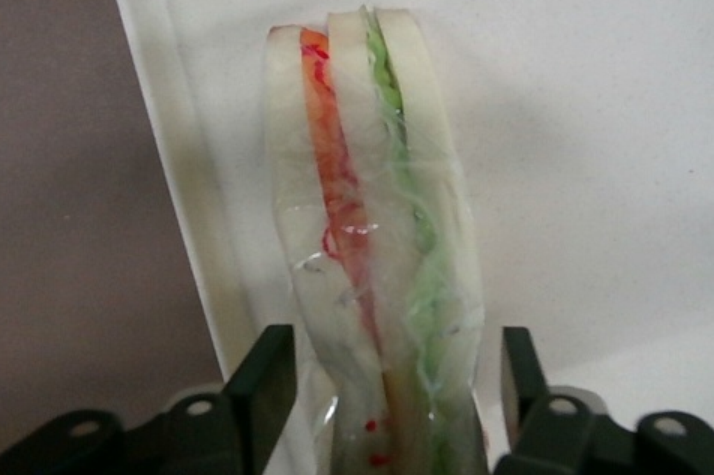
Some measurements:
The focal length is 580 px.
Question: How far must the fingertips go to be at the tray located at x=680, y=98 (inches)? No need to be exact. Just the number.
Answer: 5

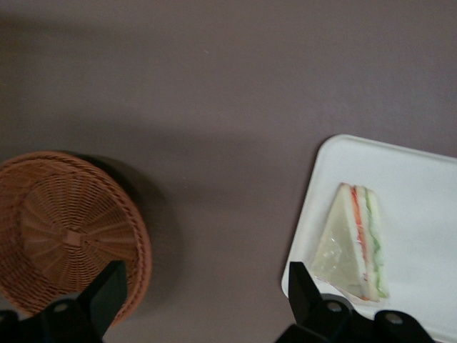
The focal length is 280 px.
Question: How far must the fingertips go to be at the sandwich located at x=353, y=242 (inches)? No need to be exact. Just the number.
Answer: 11

